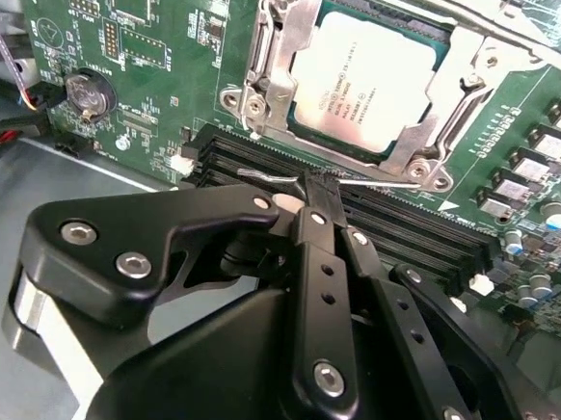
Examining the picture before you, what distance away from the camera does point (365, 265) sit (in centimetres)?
11.6

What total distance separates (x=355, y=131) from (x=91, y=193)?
137 mm

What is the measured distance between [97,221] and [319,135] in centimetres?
9.7

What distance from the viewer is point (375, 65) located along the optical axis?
127 millimetres

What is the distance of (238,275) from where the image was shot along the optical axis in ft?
0.38

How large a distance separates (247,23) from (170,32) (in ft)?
0.11

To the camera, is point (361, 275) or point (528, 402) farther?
point (361, 275)

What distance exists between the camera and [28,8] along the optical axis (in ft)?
0.53

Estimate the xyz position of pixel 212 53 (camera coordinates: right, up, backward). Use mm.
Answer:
(-26, 61, -150)

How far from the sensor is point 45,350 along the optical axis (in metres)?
0.08

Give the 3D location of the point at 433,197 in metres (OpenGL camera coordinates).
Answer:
(0.066, 0.005, -0.164)

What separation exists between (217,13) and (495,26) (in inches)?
3.65

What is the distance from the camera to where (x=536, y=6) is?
10.9 centimetres

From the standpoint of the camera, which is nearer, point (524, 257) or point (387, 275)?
point (387, 275)

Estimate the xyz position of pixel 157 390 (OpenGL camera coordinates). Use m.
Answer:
(-0.019, -0.027, -0.057)

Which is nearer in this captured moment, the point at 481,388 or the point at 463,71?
the point at 481,388

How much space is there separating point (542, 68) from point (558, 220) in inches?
2.34

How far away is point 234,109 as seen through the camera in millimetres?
162

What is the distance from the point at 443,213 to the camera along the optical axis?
0.17 meters

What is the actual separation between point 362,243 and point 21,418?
0.427 ft

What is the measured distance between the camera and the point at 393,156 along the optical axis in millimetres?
147

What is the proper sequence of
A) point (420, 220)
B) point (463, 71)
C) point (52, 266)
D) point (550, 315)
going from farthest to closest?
point (550, 315) → point (420, 220) → point (463, 71) → point (52, 266)

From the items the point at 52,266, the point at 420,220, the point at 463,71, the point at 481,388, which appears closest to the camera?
the point at 52,266
